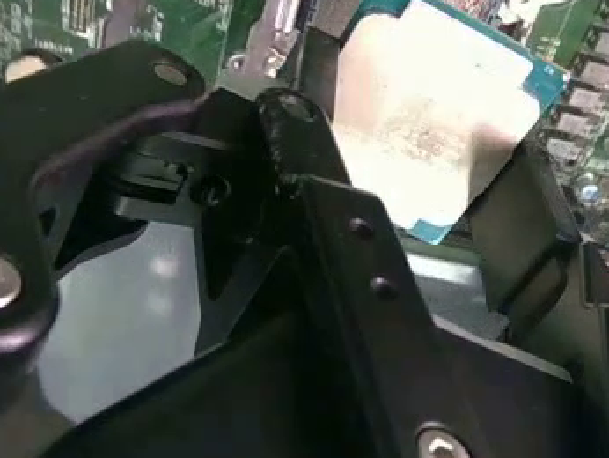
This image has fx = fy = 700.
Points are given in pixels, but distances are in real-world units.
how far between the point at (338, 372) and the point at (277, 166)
3.7 centimetres
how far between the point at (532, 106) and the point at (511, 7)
9.1 centimetres
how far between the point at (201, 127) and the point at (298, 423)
5.4 centimetres
